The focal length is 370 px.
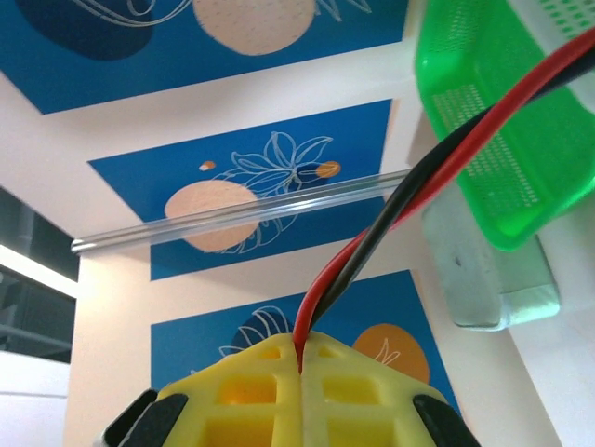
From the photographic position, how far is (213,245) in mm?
922

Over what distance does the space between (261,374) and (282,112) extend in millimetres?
668

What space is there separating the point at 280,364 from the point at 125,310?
0.903m

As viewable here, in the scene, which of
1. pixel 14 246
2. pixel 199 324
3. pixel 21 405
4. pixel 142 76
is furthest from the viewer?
pixel 14 246

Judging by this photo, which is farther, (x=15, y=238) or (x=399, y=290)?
(x=15, y=238)

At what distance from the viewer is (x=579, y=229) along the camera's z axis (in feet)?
1.562

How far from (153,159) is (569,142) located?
2.282 ft

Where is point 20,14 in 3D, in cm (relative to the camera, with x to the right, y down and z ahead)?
(-35.7, -27.1, 47.1)

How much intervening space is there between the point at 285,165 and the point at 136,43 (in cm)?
39.4

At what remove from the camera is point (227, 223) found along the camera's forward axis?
0.934 m

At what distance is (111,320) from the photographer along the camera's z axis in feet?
2.808

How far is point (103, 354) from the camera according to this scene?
82.0 cm

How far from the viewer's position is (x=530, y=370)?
662 mm

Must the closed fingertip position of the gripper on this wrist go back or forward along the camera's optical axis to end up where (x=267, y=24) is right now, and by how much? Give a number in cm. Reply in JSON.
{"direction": "forward", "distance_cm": 44.7}

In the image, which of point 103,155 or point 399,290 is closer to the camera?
point 103,155

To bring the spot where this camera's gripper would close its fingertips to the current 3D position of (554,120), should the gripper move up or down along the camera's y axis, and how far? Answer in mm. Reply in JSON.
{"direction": "up", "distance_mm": 168}

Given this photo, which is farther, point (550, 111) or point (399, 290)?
point (399, 290)

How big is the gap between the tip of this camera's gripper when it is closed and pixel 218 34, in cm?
55.9

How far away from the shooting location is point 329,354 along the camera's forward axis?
0.081 meters

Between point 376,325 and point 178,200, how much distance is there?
53.8 cm

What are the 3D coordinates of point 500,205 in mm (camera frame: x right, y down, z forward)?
(299, -27, 530)

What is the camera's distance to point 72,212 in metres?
0.837

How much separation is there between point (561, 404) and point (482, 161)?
42.0 cm

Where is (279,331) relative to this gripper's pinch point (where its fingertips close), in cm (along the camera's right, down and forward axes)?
(-3.7, 20.4, 71.5)

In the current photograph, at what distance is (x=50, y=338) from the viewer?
2429mm

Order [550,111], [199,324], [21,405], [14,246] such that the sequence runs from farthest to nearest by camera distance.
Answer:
[14,246] > [21,405] > [199,324] > [550,111]

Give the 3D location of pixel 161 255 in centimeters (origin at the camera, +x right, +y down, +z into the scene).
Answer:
(-34.0, 8.1, 92.2)
